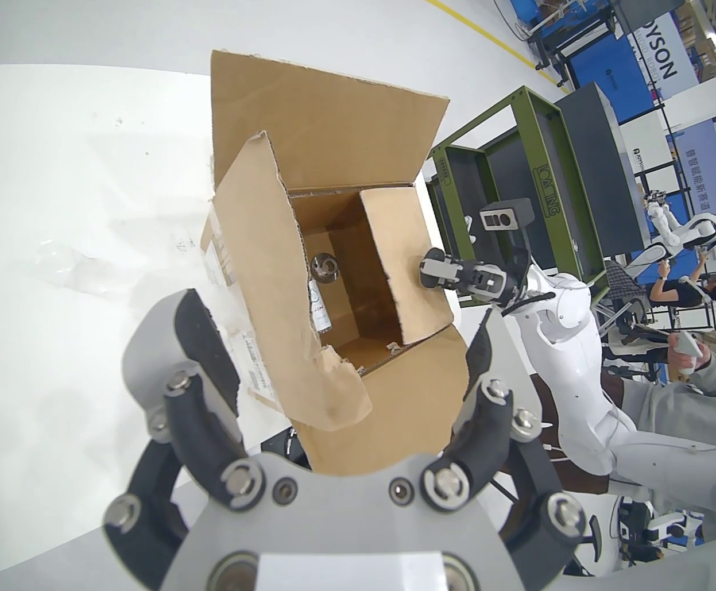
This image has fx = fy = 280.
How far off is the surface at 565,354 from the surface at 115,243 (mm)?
Roughly 671 millimetres
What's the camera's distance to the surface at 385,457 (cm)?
Roughly 29.5 centimetres
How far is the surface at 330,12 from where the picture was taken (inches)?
Roughly 58.5 inches
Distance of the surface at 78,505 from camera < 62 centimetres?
Yes
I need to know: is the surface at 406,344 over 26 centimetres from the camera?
Yes
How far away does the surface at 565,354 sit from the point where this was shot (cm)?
Roughly 43.0 centimetres
